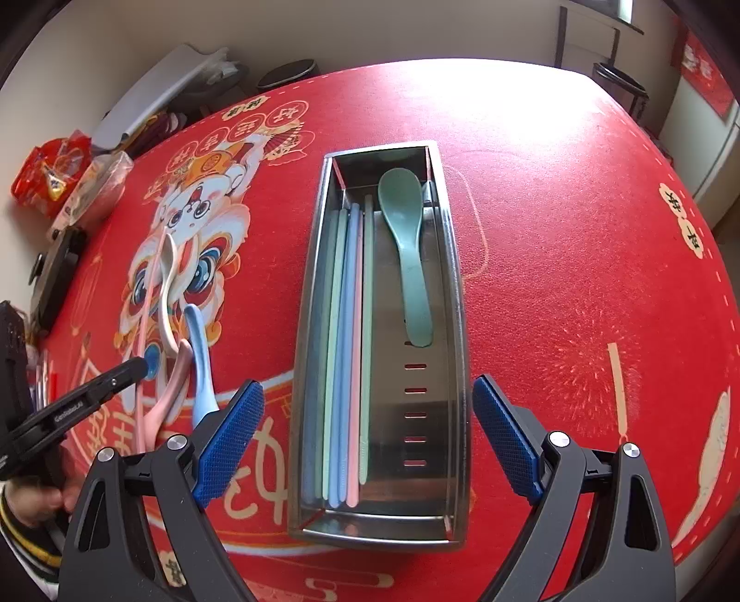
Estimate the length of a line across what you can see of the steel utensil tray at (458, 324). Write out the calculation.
Physical size ≈ 9.5 cm
Edges: (296, 343), (467, 345)
Size in pixels = √((467 - 296)² + (345 - 343)²) = 171 px
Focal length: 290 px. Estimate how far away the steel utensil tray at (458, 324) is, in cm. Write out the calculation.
Depth = focal length · physical size / size in pixels = 290 · 9.5 / 171 = 16.1 cm
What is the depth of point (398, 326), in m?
0.195
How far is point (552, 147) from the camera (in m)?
0.234
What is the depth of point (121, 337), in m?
0.255
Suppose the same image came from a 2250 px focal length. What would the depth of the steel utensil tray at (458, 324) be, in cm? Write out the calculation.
Depth = focal length · physical size / size in pixels = 2250 · 9.5 / 171 = 125.0 cm
